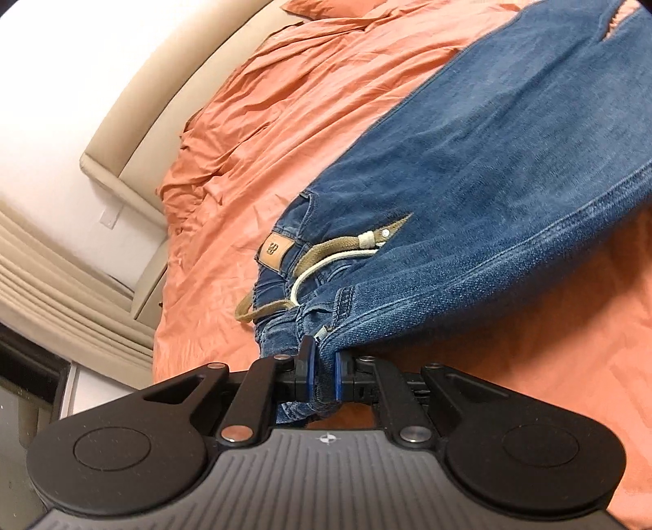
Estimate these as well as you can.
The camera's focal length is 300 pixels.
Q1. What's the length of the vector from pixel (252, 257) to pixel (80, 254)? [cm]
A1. 156.3 centimetres.

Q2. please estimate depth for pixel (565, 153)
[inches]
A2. 7.2 inches.

